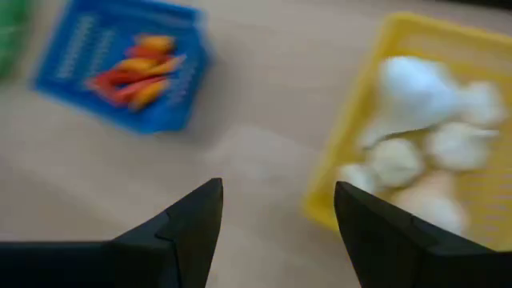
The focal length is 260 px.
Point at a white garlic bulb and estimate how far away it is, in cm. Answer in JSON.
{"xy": [395, 161], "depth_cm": 18.5}
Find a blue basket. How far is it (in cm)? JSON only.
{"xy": [102, 24], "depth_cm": 28.5}
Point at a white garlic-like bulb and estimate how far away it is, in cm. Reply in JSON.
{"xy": [484, 113], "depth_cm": 17.5}
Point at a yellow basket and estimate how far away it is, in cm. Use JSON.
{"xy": [474, 50], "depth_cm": 17.0}
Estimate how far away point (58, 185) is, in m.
0.295
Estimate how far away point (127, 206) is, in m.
0.269
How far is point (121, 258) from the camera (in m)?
0.037
